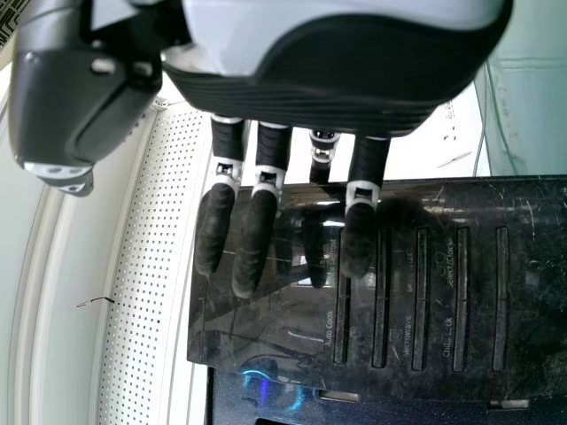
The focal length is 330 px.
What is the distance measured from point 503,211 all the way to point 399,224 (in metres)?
0.049

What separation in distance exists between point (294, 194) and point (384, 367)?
0.096 metres

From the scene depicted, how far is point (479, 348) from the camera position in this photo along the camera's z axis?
116 millimetres

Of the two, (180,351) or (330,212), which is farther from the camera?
(180,351)

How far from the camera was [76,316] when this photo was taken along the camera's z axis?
0.556 m

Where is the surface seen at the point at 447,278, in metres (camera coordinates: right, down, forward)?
(0.066, 0.038, 0.129)

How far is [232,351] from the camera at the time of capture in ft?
0.532

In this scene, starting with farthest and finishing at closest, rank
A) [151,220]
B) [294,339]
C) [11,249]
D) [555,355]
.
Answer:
[151,220]
[11,249]
[294,339]
[555,355]

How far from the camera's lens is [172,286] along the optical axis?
60.0cm

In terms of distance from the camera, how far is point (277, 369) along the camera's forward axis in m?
0.151

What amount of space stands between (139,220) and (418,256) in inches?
27.29

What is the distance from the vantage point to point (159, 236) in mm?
654

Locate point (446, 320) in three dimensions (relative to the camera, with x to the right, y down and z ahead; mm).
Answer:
(65, 56, 125)

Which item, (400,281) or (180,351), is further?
(180,351)

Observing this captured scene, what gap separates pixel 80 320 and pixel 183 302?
0.255 meters

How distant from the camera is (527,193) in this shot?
0.121m

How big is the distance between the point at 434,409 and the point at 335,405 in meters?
0.048

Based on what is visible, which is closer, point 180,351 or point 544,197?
point 544,197

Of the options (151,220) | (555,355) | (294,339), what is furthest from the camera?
(151,220)

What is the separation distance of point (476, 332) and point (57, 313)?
2.323 feet

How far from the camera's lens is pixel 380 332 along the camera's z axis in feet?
0.444

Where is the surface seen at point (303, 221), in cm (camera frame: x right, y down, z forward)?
(0.4, 1.5, 16.3)

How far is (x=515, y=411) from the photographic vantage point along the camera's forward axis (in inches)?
4.06
